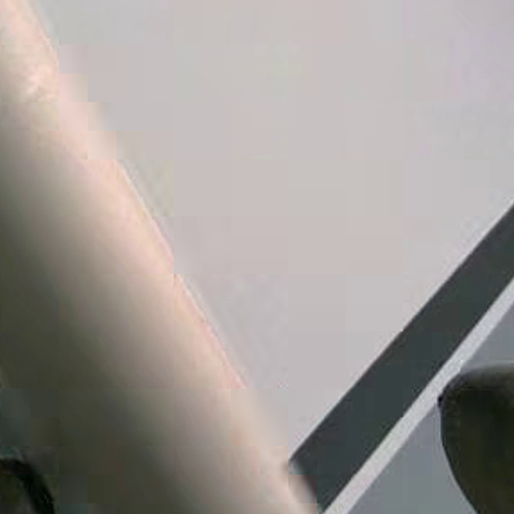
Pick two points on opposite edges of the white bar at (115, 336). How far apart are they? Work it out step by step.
Physical size ≈ 2.5 cm
Opposite edges: (9, 406), (184, 292)
Apparent size = √((184 − 9)² + (406 − 292)²) = 209 px
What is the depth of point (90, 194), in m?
0.080
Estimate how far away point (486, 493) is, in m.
0.090
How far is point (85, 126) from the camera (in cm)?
8.2
